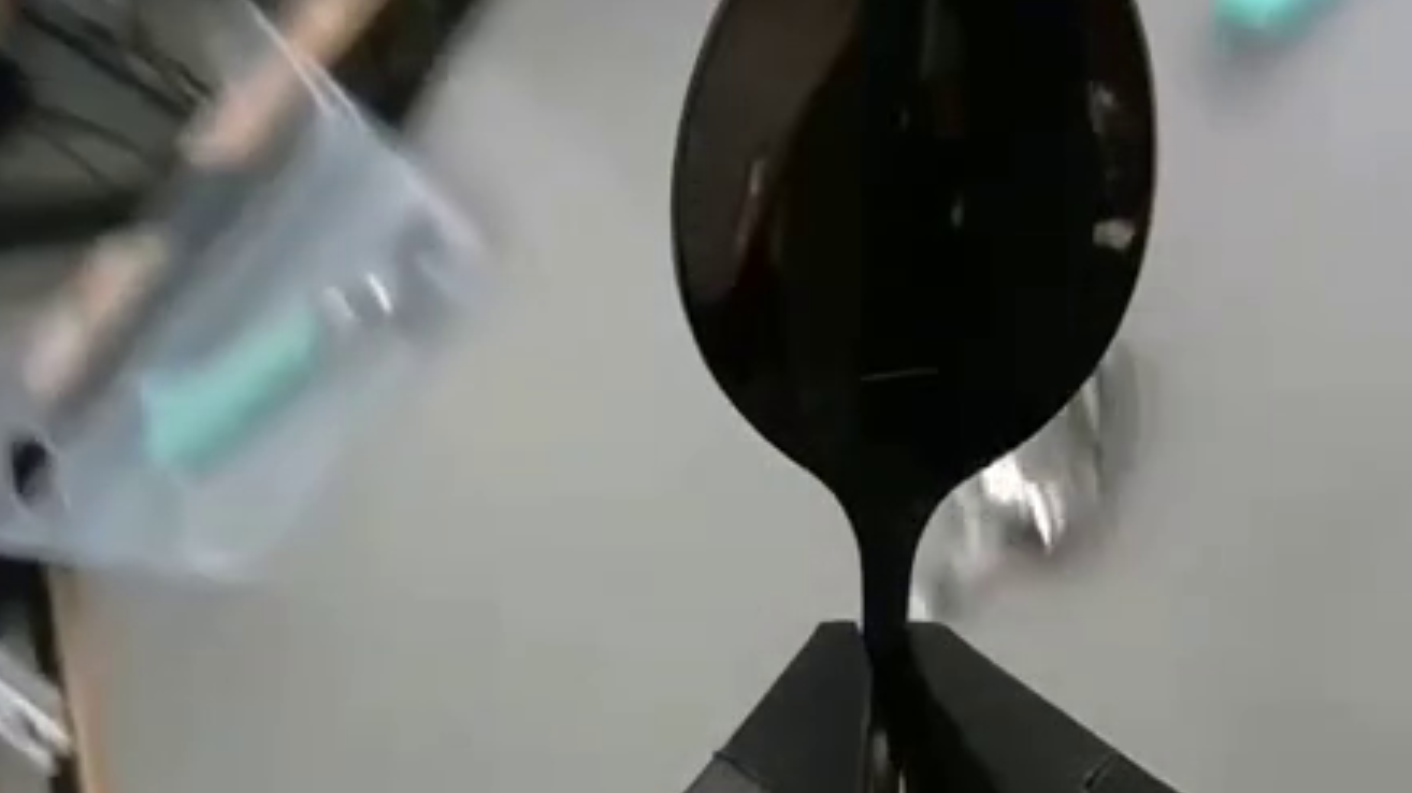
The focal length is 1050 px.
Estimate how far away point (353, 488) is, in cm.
39.4
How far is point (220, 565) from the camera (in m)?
0.412
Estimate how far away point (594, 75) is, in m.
0.402
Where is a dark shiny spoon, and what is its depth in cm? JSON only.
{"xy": [913, 169], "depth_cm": 9.0}
